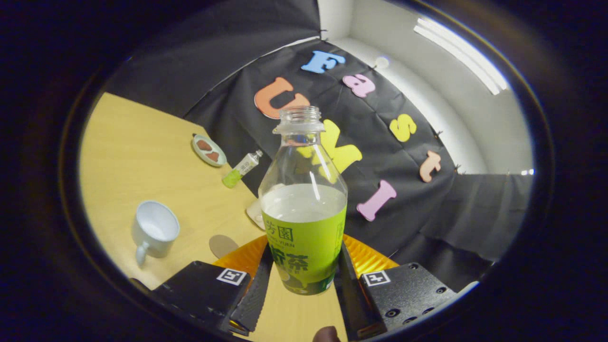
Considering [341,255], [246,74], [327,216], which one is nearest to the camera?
[327,216]

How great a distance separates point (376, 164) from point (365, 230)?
480mm

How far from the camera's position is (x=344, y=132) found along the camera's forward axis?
88.5cm

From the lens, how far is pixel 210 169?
59.7cm

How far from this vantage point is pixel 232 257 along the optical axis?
0.090 m

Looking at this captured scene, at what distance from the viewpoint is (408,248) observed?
697 millimetres

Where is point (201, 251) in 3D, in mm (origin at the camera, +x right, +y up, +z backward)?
(-254, -210, -248)

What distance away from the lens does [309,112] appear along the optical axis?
0.320 feet

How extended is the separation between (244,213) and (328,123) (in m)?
0.725

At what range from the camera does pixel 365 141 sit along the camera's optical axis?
0.881 metres

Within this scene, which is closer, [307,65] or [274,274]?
[274,274]

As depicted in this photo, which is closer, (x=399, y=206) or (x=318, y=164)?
(x=318, y=164)

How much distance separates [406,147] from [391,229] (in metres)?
0.643

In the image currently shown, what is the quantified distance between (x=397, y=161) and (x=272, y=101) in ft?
2.984

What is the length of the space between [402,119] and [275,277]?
4.057ft

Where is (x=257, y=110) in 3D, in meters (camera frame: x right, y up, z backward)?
(-0.310, 0.442, -0.818)

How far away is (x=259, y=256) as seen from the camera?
98 millimetres

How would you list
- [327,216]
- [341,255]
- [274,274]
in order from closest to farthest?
[327,216] < [341,255] < [274,274]

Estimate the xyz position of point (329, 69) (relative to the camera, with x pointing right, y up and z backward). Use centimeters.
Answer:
(15.5, 86.1, -83.9)

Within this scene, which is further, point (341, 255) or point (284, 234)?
point (341, 255)

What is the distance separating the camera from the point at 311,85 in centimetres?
85.0

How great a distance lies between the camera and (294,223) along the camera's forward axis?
0.296ft

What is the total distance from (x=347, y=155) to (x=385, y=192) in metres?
0.365
